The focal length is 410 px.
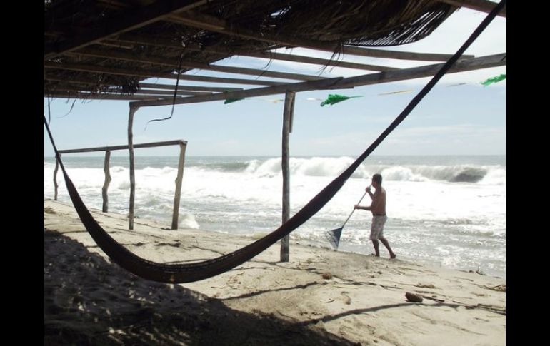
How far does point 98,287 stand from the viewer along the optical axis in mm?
2986

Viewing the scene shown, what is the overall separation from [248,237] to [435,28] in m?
4.46

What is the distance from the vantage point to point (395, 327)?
268cm

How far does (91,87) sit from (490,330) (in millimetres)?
4453

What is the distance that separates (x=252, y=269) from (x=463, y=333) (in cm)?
196

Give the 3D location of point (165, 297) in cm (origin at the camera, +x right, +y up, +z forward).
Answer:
(-80, -91, 298)

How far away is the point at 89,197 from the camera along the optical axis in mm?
15305

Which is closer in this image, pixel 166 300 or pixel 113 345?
pixel 113 345

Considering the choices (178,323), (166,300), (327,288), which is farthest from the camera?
(327,288)

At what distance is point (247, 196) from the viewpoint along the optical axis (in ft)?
54.4

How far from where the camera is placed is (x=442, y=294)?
358cm

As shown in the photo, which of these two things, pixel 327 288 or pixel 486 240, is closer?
pixel 327 288

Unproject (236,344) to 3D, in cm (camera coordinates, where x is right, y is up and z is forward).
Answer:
(-21, -94, 224)

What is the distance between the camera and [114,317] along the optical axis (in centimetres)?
244

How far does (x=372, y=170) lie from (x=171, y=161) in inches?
1135

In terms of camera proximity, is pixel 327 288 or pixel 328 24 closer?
pixel 328 24

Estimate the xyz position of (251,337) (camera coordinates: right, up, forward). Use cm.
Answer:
(-14, -95, 234)

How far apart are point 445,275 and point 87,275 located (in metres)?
3.55

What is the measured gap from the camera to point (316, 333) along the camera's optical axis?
8.11 ft

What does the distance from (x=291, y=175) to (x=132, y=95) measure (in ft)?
70.4

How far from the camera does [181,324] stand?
7.94 ft

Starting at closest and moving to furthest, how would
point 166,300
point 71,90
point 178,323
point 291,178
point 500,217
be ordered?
1. point 178,323
2. point 166,300
3. point 71,90
4. point 500,217
5. point 291,178

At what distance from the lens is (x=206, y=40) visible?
2.84m
